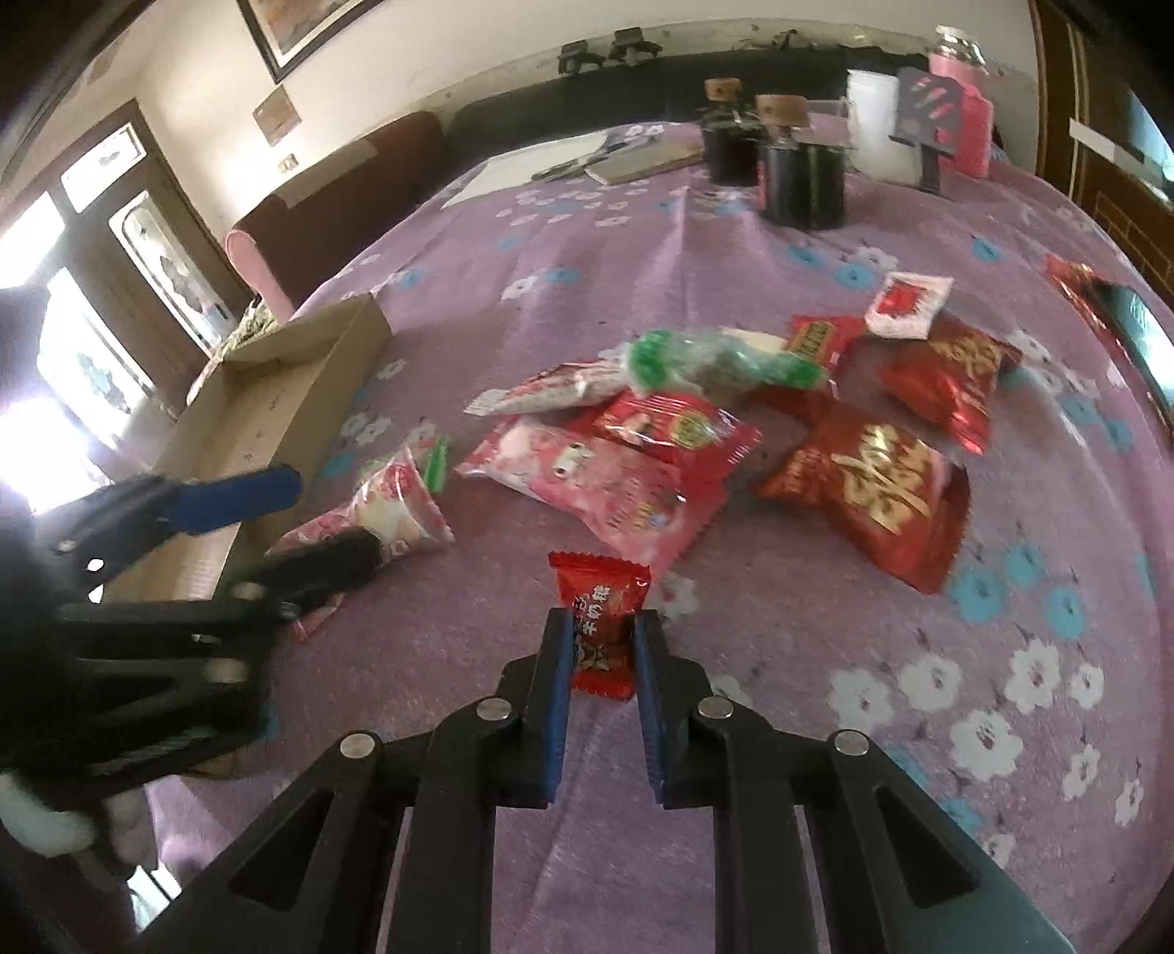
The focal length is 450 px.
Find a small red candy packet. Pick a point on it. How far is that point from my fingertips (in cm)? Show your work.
Where the fingertips would meet: at (601, 629), depth ≈ 12.9 cm
Small red candy packet: at (602, 617), depth ≈ 11.5 cm
Forward = object depth − fingertip depth = 11.5 − 12.9 = -1.4 cm
Right of the fingertips ≈ 0.0 cm
Down from the fingertips ≈ -0.7 cm
Total distance = √(forward² + right² + down²) = √((-1.4)² + 0.0² + (-0.7)²) = 1.6 cm
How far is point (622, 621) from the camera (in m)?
0.11
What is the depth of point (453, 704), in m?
0.13
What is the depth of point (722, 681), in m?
0.11
